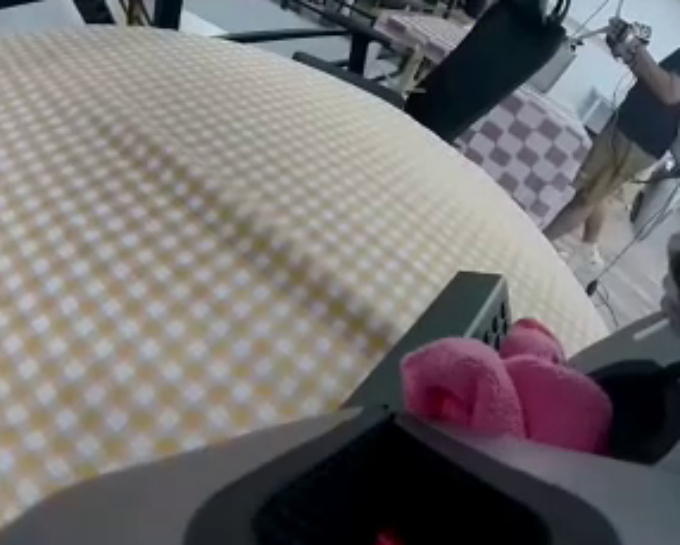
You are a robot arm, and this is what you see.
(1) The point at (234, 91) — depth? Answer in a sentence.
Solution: Along the camera's viewing axis, the point at (234, 91) is 18.1 inches out.
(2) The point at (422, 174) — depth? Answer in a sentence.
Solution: Along the camera's viewing axis, the point at (422, 174) is 18.8 inches out.
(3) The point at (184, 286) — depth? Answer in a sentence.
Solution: Along the camera's viewing axis, the point at (184, 286) is 11.1 inches out.
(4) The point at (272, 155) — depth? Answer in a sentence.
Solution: Along the camera's viewing axis, the point at (272, 155) is 15.8 inches out.
